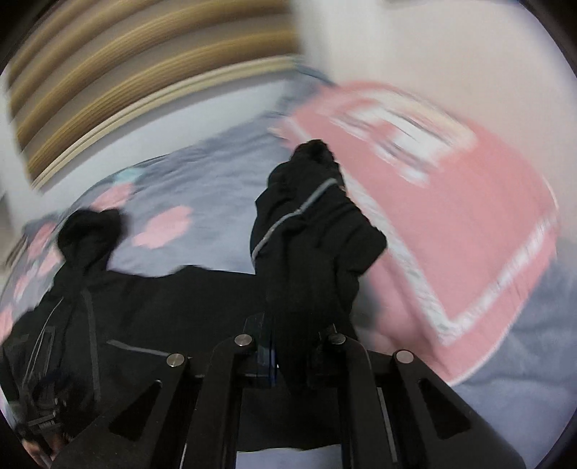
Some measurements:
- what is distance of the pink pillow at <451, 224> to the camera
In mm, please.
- 205 millimetres
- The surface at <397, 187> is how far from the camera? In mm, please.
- 271 millimetres
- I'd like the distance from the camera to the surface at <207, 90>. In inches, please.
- 25.8 inches
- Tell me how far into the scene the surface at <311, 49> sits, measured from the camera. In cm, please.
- 56.8 centimetres
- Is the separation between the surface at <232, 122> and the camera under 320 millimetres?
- no
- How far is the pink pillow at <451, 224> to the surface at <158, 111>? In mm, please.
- 935 millimetres
